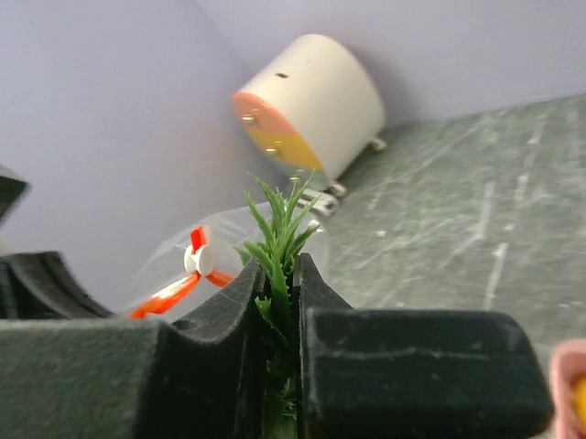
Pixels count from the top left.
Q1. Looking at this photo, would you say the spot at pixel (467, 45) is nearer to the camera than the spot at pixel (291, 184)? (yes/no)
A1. yes

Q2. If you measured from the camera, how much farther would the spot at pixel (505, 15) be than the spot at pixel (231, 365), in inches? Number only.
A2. 16.5

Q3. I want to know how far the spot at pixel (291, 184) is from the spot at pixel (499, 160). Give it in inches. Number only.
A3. 17.9

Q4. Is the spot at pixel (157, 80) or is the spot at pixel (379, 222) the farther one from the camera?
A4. spot at pixel (157, 80)

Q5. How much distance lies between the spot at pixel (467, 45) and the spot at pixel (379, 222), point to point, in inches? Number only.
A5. 11.8

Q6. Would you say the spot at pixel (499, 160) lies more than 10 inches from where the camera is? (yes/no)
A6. yes

